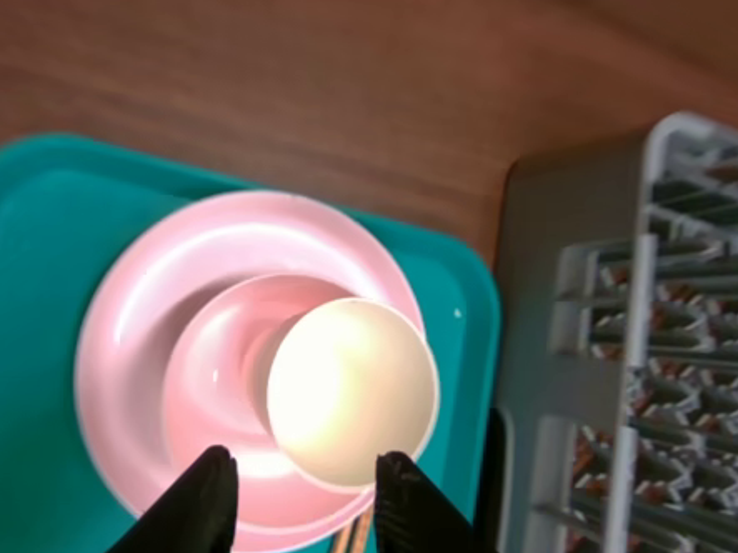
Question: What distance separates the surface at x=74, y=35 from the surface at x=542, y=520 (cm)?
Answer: 35.9 cm

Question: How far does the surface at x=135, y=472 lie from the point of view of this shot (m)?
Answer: 0.253 m

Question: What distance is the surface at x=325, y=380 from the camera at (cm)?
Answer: 30.3 cm

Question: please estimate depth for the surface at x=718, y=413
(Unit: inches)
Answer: 16.9 in

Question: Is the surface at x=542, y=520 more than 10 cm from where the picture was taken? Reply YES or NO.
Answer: YES

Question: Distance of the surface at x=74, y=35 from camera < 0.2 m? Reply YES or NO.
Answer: NO

